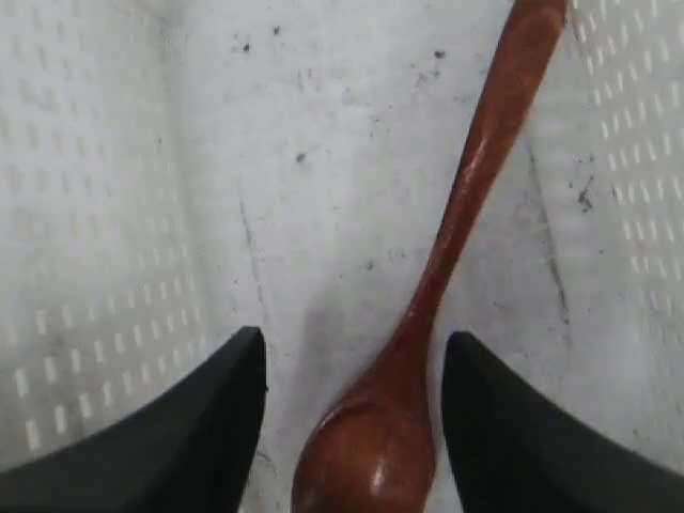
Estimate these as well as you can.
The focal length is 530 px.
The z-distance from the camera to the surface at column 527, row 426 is 0.079 m.
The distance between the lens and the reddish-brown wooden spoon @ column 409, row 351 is 0.155 m.
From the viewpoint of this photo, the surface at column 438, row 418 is 0.160 m away.
